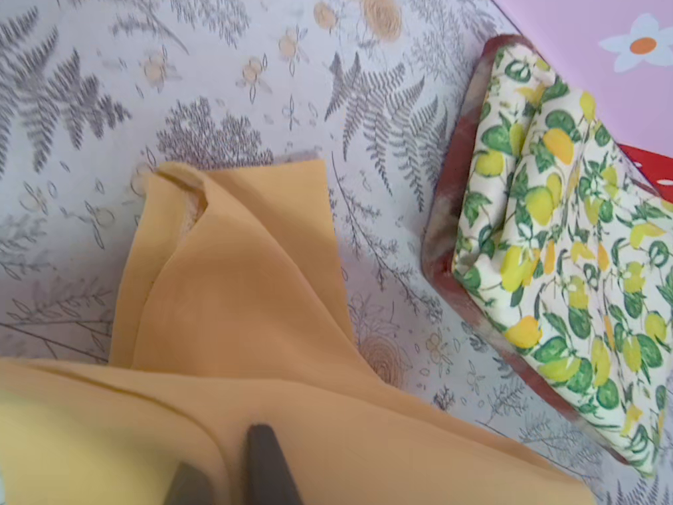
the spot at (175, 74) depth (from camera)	0.226 m
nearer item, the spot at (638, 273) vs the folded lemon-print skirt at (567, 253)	The folded lemon-print skirt at (567, 253)
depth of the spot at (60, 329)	0.181 m
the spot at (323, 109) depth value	0.292 m
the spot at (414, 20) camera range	0.361 m
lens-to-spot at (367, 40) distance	0.325 m
